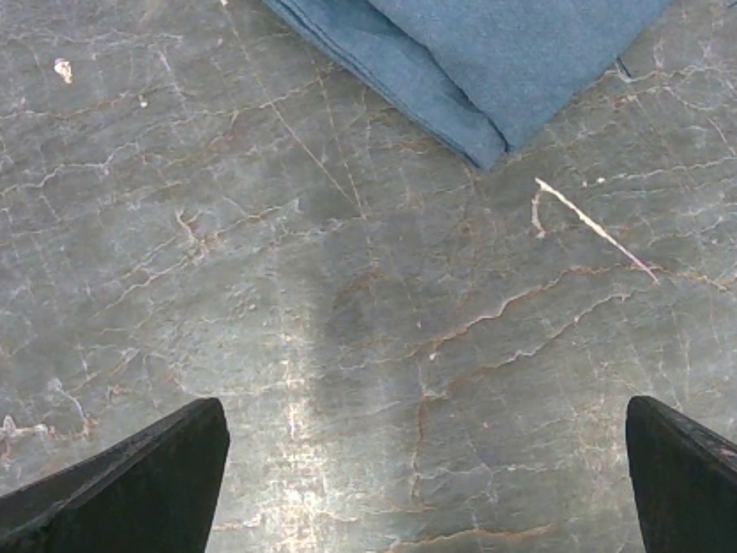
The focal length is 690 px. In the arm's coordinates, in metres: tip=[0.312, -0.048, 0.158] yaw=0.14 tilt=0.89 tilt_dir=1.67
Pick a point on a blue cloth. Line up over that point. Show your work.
Blue cloth: at (479, 11)
Going straight down, the gripper lands at: (410, 369)
Gap right in the image ≈ 0.026 m
Gap up in the image ≈ 0.136 m
Image right, in the arm's axes = (cos(yaw), sin(yaw)) = (cos(0.14), sin(0.14)) = (0.990, 0.140)
Image up, in the arm's axes = (-sin(yaw), cos(yaw)) = (-0.140, 0.990)
Move = gap right · image right + gap up · image up = 0.026 · (0.990, 0.140) + 0.136 · (-0.140, 0.990) = (0.007, 0.138) m
Target = tip + move = (0.312, -0.048) + (0.007, 0.138) = (0.319, 0.090) m
Distance to move = √(0.007² + 0.138²) = 0.138 m
Lined up before moving (within 0.02 m)? 0.138 ≥ 0.02, so no
